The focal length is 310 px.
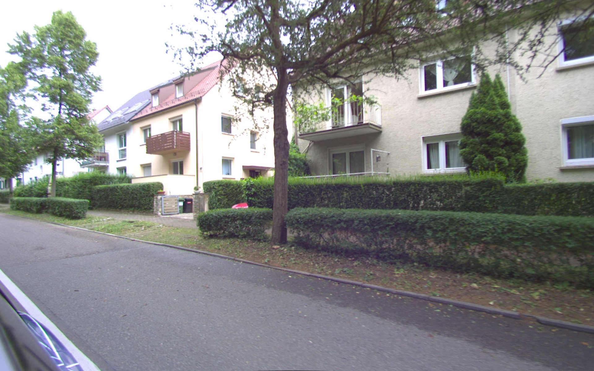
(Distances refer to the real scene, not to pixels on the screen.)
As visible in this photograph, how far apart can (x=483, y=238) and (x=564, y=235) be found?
2.95 feet

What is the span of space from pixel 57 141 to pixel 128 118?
757 centimetres

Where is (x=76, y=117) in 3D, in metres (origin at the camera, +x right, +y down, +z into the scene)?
(-13.48, -4.09, 19.26)

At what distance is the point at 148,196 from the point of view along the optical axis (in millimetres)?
17611

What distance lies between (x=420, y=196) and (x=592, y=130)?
5502mm

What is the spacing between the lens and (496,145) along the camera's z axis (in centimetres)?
919

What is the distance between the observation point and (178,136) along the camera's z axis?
19.5 m

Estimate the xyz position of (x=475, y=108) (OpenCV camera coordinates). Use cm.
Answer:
(567, -230, 959)

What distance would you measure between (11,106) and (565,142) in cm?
3428

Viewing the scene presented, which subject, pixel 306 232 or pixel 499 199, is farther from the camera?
pixel 306 232

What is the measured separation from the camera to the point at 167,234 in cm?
1008

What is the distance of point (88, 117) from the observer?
63.9 ft

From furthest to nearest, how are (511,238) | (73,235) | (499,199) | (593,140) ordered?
(73,235), (593,140), (499,199), (511,238)

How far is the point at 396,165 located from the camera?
12.1m

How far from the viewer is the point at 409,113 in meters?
11.8

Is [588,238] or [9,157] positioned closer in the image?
[588,238]

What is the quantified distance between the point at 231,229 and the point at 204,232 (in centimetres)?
243

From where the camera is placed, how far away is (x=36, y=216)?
694 inches

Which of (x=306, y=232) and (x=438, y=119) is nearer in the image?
(x=306, y=232)

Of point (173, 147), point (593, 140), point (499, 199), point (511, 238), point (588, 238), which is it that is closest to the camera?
point (588, 238)

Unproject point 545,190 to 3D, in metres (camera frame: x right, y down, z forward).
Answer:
(5.73, 0.13, 7.00)

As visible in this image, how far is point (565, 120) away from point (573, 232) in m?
7.26

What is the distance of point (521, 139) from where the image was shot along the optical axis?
8979 mm
